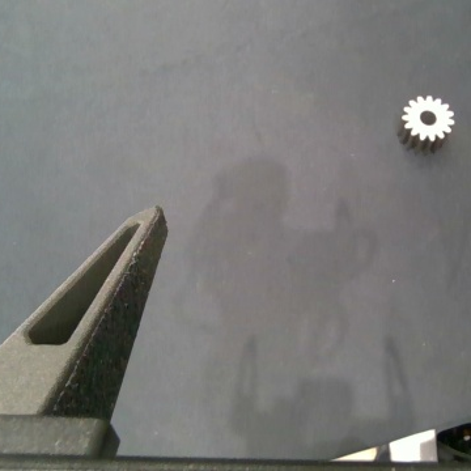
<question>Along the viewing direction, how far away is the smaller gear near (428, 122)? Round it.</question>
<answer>about 14 inches</answer>
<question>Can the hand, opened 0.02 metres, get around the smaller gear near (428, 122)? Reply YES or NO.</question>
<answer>NO</answer>
